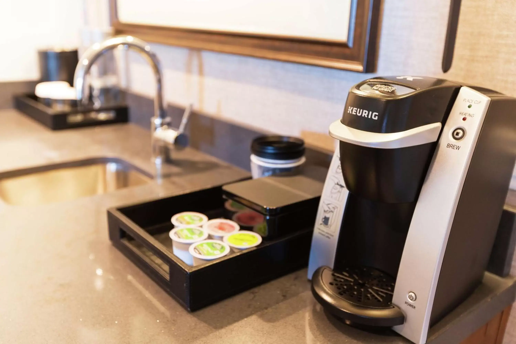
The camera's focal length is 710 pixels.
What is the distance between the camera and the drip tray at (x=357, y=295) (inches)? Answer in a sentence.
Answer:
The range from the camera to the drip tray at (x=357, y=295) is 30.5 inches.
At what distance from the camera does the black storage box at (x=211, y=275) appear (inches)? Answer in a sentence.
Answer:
From the look of it, the black storage box at (x=211, y=275) is 31.6 inches from the camera.
